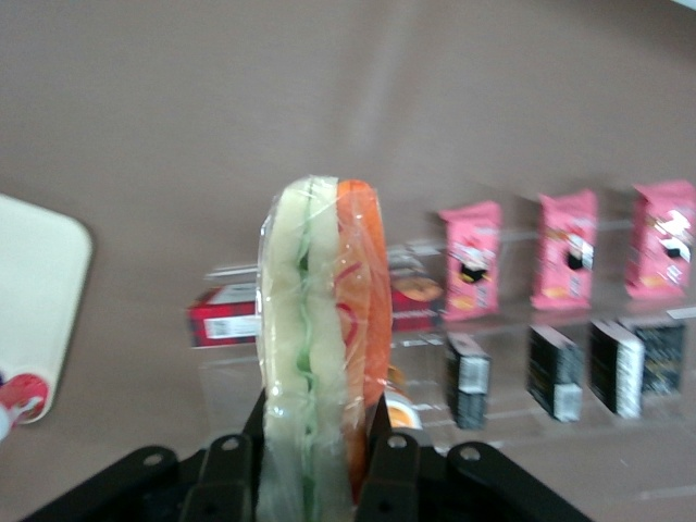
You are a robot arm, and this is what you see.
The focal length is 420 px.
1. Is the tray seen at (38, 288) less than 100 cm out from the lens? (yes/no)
Yes
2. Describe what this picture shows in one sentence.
A black gripper is at a wrapped sandwich-like item, with small packets and boxes in clear holders behind it on a plain greyish-brown surface.
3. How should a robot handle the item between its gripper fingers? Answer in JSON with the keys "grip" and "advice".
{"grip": "gentle", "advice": "Hold it with light, even pressure so it isn't squashed and the clear wrapper doesn't tear, and move it slowly."}
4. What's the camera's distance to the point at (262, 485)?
11.4 cm
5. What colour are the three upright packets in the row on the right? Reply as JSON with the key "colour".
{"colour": "pink"}
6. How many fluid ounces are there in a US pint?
16 fluid ounces
